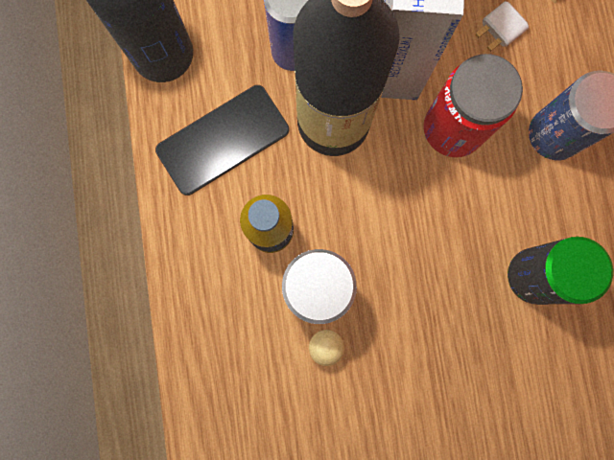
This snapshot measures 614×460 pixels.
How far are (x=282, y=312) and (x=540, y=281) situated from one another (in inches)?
11.11

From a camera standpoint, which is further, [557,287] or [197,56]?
[197,56]

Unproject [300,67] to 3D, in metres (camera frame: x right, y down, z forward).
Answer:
(-0.005, -0.137, 0.513)

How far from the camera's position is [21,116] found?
3.797 feet

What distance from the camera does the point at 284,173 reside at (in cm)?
72.6

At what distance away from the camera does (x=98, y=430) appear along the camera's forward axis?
131.2cm

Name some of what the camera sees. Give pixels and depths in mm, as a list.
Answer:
- jar (473,104): 592 mm
- phone (222,140): 723 mm

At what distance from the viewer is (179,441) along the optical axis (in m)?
0.688

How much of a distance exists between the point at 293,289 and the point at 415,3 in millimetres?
285

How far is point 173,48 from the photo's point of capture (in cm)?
67.4

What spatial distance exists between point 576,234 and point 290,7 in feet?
1.369

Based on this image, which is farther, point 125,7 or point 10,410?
point 10,410

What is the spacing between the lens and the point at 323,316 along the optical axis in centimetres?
59.6

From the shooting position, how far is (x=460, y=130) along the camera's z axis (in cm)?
63.0

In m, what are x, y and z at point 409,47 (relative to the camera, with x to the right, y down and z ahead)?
(0.099, -0.177, 0.593)

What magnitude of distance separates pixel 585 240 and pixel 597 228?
14.3 centimetres

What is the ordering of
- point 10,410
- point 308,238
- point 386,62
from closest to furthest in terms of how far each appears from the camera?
point 386,62
point 308,238
point 10,410

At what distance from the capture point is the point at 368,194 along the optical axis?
72.3 centimetres
